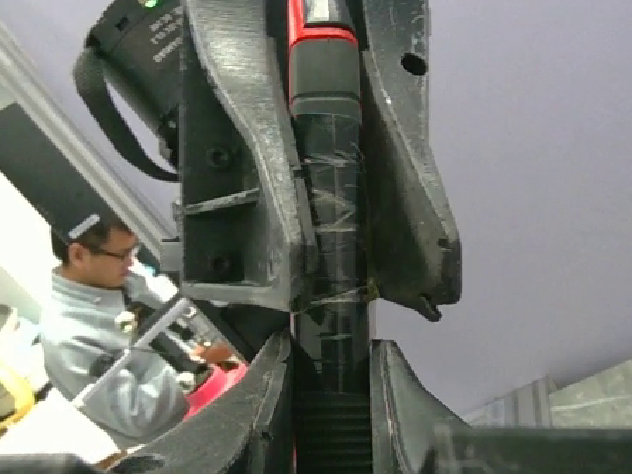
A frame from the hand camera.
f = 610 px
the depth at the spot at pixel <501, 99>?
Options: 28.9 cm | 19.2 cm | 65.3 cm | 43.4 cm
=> 65.3 cm
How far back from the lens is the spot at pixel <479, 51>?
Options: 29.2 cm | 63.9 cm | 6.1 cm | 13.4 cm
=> 63.9 cm
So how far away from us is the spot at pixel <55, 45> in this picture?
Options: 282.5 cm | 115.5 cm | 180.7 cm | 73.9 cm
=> 73.9 cm
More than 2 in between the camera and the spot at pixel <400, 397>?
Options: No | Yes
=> Yes
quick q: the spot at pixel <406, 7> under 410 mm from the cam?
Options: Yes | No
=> Yes
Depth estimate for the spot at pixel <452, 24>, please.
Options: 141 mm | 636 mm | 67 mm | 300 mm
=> 636 mm
